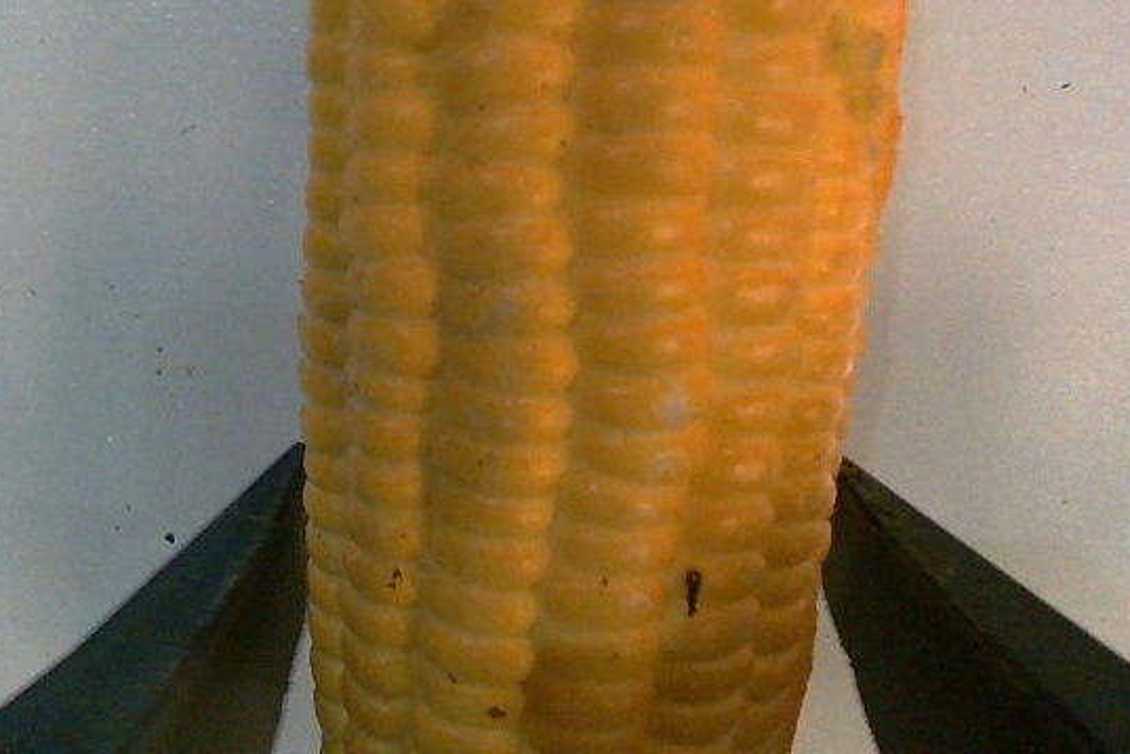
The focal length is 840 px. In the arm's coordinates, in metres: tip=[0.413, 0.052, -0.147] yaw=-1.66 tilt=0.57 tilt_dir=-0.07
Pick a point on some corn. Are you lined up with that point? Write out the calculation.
Corn: at (600, 285)
Spot straight below the gripper: (558, 479)
Offset right in the image ~ -0.001 m
Offset up in the image ~ 0.021 m
Image right, in the arm's axes = (cos(yaw), sin(yaw)) = (cos(-1.66), sin(-1.66)) = (-0.089, -0.996)
Image up, in the arm's axes = (-sin(yaw), cos(yaw)) = (0.996, -0.089)
Move = offset right * image right + offset up * image up = -0.001 * (-0.089, -0.996) + 0.021 * (0.996, -0.089) = (0.021, -0.001) m
Target = tip + move = (0.413, 0.052) + (0.021, -0.001) = (0.434, 0.051) m
Length of the move = sqrt(0.021**2 + (-0.001)**2) = 0.021 m
Lined up (within 0.02 m)? 0.021 >= 0.02, so no
